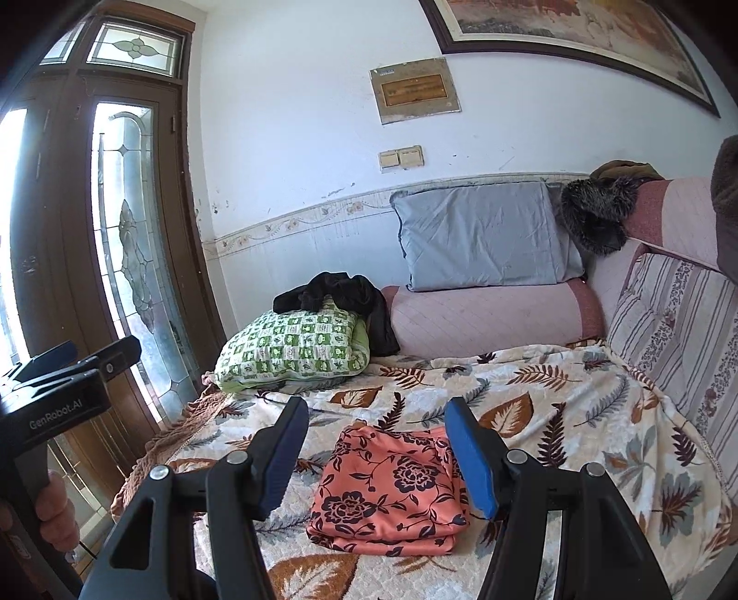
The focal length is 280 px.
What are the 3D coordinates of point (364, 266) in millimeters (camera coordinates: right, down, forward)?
(-38, -238, 1128)

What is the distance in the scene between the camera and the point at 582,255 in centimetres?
81.1

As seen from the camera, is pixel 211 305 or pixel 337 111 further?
pixel 211 305

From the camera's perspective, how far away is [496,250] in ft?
2.800

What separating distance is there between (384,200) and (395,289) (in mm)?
353

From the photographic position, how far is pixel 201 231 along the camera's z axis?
3.874 ft

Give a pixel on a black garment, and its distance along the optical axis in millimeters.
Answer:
[341, 291], 918 millimeters

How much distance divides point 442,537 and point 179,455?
0.636 metres

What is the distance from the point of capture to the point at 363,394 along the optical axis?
738 millimetres

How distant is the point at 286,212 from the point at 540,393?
1.167m

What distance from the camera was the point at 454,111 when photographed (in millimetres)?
827

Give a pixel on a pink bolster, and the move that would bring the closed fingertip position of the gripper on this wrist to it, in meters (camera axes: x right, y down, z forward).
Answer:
(490,318), offset (0.347, -0.057, 0.672)

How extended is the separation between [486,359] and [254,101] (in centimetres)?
150.3

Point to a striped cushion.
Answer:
(679,323)

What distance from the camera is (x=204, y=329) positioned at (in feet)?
4.007

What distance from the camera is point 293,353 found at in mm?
790

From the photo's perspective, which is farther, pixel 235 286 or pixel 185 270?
pixel 235 286

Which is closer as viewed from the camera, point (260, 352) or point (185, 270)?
point (260, 352)

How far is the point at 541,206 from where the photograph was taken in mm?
788

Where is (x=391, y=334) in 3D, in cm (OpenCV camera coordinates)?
(5.3, 3.1, 87.2)

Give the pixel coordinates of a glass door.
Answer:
[127,258]

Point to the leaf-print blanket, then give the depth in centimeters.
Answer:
(554, 416), 50.1 centimeters

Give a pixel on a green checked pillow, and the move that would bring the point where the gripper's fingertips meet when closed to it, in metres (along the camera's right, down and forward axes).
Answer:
(295, 351), offset (-0.226, 0.041, 0.661)
